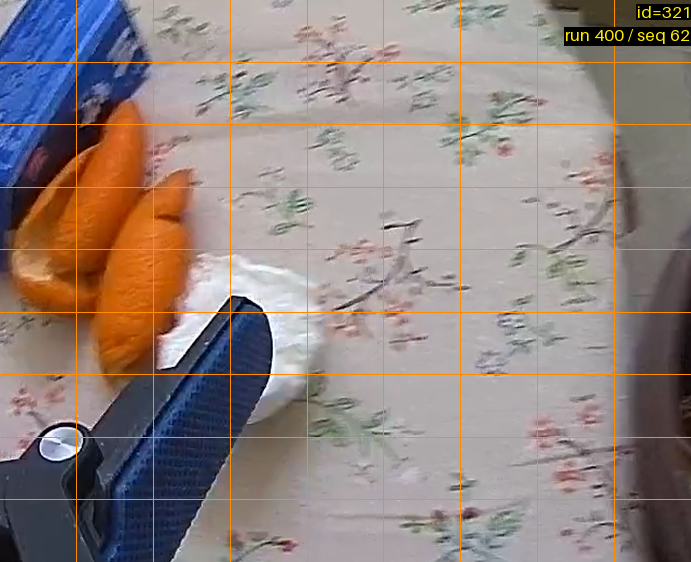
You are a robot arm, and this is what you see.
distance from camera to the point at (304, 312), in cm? The depth is 23.5 cm.
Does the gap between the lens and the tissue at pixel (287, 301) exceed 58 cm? nope
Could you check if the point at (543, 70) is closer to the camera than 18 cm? nope
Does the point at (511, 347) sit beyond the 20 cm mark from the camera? yep
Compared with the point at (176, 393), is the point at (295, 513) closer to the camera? nope
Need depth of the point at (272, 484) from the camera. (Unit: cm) Around 22.8 cm.
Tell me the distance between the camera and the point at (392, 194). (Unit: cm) It's 27.3 cm away.
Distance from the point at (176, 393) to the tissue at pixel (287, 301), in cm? Close to 14.3 cm.
